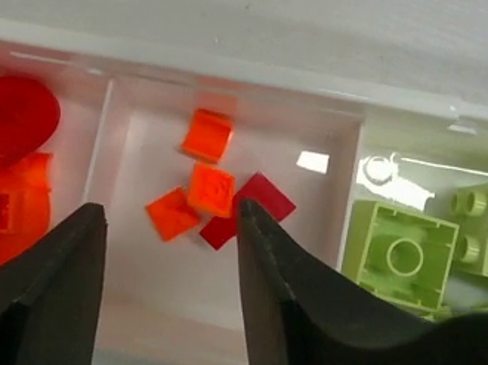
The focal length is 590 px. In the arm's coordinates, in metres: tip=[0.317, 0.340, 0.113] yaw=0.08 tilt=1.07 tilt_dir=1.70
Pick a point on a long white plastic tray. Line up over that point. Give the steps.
Long white plastic tray: at (324, 135)
Going straight down, the gripper lands at: (197, 227)
Gap right in the picture ~ 0.049 m
Gap up in the picture ~ 0.033 m
Picture right, in the arm's axes = (cos(yaw), sin(yaw)) = (cos(0.08), sin(0.08)) = (0.997, 0.080)
Picture up, in the arm's axes = (-sin(yaw), cos(yaw)) = (-0.080, 0.997)
Move = gap right * picture right + gap up * picture up = 0.049 * (0.997, 0.080) + 0.033 * (-0.080, 0.997) = (0.046, 0.037) m
New position = tip + move = (0.317, 0.340) + (0.046, 0.037) = (0.363, 0.377) m
Distance to move = sqrt(0.046**2 + 0.037**2) = 0.059 m
Lined up before the move (within 0.02 m)? 0.059 >= 0.02, so no
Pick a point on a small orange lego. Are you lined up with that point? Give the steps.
Small orange lego: at (212, 185)
Going straight down, the gripper lands at: (197, 227)
Gap right in the picture ~ 0.007 m
Gap up in the picture ~ 0.014 m
Picture right, in the arm's axes = (cos(yaw), sin(yaw)) = (cos(0.08), sin(0.08)) = (0.997, 0.080)
Picture up, in the arm's axes = (-sin(yaw), cos(yaw)) = (-0.080, 0.997)
Move = gap right * picture right + gap up * picture up = 0.007 * (0.997, 0.080) + 0.014 * (-0.080, 0.997) = (0.006, 0.015) m
New position = tip + move = (0.317, 0.340) + (0.006, 0.015) = (0.323, 0.355) m
Distance to move = sqrt(0.006**2 + 0.015**2) = 0.016 m
Lined up (within 0.02 m)? 0.016 < 0.02, so yes
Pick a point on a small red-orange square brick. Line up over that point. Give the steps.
Small red-orange square brick: at (173, 216)
Going straight down, the gripper lands at: (197, 227)
Gap right in the picture ~ -0.010 m
Gap up in the picture ~ 0.005 m
Picture right, in the arm's axes = (cos(yaw), sin(yaw)) = (cos(0.08), sin(0.08)) = (0.997, 0.080)
Picture up, in the arm's axes = (-sin(yaw), cos(yaw)) = (-0.080, 0.997)
Move = gap right * picture right + gap up * picture up = -0.010 * (0.997, 0.080) + 0.005 * (-0.080, 0.997) = (-0.010, 0.004) m
New position = tip + move = (0.317, 0.340) + (-0.010, 0.004) = (0.307, 0.344) m
Distance to move = sqrt((-0.010)**2 + 0.004**2) = 0.011 m
Lined up before the move (within 0.02 m)? 0.011 < 0.02, so yes
